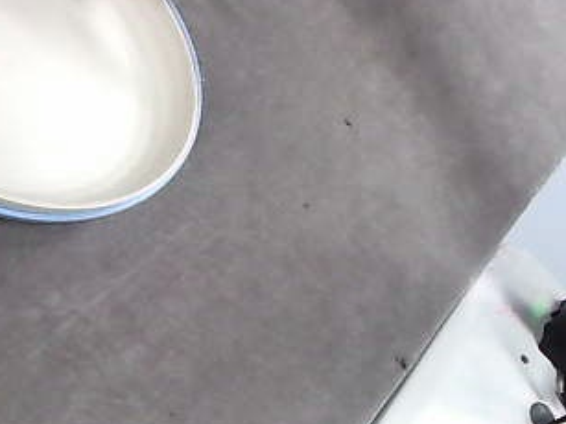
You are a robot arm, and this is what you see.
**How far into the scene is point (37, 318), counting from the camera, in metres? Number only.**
0.371

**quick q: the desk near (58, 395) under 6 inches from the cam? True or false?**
false

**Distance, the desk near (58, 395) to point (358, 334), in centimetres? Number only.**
18.2

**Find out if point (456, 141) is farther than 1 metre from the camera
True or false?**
false

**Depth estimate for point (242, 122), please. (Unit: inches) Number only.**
19.7

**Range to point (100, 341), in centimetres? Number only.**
38.3

